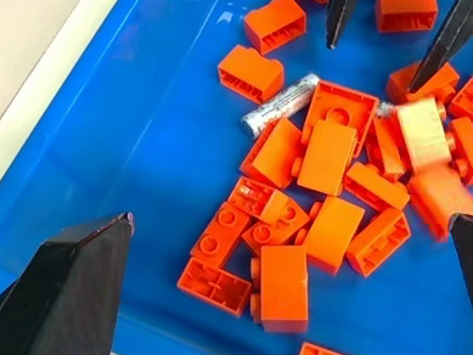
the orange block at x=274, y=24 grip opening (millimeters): 22
